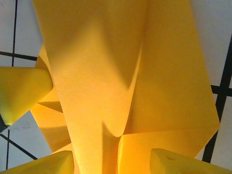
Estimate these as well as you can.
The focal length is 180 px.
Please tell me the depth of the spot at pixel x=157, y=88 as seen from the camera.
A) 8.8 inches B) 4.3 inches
B
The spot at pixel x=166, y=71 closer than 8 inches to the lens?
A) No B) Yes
B
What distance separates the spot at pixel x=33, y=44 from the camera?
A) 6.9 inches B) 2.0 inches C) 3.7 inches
A
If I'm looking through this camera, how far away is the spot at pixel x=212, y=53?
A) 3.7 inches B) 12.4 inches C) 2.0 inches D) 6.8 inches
A
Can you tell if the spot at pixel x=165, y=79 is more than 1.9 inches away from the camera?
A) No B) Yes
B
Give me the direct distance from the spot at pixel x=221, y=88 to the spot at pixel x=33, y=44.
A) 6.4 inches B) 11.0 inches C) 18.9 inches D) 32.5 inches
A
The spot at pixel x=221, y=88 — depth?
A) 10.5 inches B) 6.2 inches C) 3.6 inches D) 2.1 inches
C
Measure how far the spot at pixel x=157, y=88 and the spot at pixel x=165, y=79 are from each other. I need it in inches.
0.3 inches
